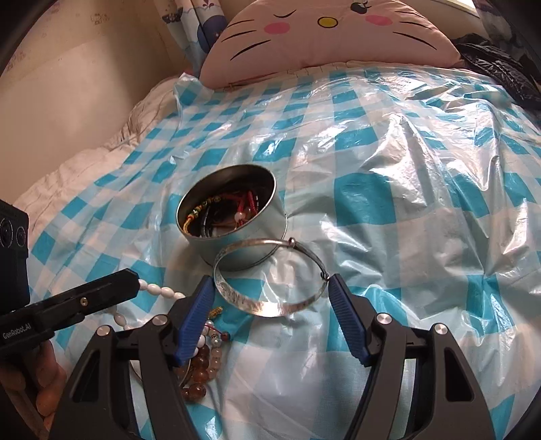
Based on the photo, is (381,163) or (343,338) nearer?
(343,338)

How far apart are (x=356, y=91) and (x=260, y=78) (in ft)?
1.609

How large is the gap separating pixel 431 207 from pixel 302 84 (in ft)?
1.984

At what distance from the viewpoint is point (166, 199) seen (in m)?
0.275

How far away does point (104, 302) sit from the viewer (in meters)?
0.086

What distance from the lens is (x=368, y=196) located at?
0.174 metres

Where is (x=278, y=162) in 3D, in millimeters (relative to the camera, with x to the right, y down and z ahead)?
(9, -83, 257)

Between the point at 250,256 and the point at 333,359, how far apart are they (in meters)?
0.105

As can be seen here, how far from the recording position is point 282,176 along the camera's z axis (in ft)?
0.784

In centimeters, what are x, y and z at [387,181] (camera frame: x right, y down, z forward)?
(10.9, -4.3, 17.1)

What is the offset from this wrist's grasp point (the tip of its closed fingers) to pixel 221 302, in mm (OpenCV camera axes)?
(-42, 25, 28)

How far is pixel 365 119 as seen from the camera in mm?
262

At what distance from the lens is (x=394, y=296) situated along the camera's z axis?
125mm

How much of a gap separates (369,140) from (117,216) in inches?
16.07

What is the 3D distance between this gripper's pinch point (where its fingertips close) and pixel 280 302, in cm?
2.8

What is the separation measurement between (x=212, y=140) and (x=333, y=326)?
1.287 ft

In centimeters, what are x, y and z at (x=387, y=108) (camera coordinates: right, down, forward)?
(18.3, -18.7, 25.2)

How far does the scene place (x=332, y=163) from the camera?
0.218 meters

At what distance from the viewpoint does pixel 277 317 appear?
137 millimetres

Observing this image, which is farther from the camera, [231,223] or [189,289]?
[231,223]

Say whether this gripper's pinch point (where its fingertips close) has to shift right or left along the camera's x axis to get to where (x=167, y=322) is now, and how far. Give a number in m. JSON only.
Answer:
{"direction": "left", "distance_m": 0.044}

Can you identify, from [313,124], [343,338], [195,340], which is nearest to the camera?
[195,340]

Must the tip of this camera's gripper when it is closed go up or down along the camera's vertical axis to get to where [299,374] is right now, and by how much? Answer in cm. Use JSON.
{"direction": "down", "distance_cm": 4.8}

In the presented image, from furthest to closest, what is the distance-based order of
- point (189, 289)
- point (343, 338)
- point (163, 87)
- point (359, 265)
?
point (163, 87) > point (189, 289) > point (359, 265) > point (343, 338)

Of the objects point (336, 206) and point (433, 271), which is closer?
point (433, 271)

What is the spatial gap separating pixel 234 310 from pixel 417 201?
0.577ft

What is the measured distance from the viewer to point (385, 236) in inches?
6.00
